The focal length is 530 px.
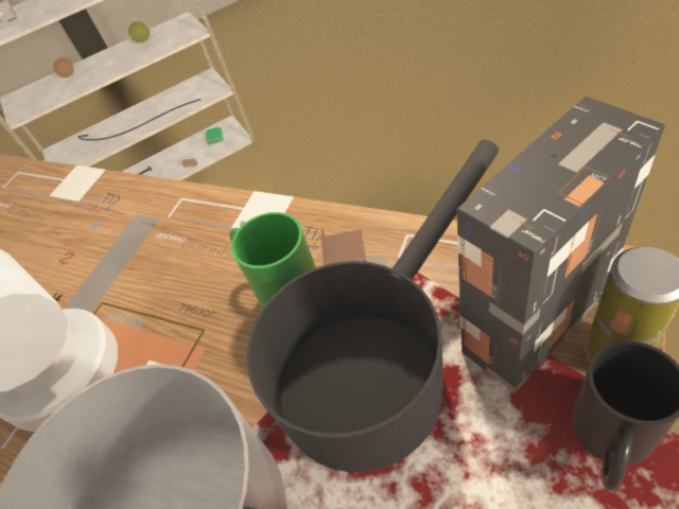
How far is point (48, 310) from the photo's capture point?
50.3cm

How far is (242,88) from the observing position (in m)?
2.66

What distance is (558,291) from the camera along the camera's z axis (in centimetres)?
42.0

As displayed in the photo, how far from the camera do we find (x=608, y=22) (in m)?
2.42

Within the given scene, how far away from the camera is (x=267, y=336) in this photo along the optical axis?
50.8 cm

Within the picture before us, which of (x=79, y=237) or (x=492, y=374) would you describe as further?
(x=79, y=237)

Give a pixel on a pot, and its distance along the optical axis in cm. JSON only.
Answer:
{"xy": [359, 349], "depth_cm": 55.3}

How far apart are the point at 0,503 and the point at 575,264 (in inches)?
18.75

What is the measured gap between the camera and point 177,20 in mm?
2096

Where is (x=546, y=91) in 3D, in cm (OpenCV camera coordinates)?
(85.5, -67.1, 220.2)

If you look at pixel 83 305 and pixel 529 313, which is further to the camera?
pixel 83 305

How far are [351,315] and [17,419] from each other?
36.0 cm

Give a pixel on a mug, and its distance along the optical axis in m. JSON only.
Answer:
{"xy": [633, 395], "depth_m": 0.467}

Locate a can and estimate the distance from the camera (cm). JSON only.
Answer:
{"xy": [636, 299], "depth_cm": 39.6}

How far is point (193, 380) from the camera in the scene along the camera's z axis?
0.46 meters

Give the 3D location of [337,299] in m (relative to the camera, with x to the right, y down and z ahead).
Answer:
(-0.002, 0.047, 0.552)

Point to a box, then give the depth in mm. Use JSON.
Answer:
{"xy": [549, 235], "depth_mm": 343}

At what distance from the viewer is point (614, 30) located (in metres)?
2.38

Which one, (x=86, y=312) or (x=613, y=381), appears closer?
(x=613, y=381)

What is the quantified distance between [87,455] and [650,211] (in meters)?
1.78

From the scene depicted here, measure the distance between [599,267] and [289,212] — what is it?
1.266 ft
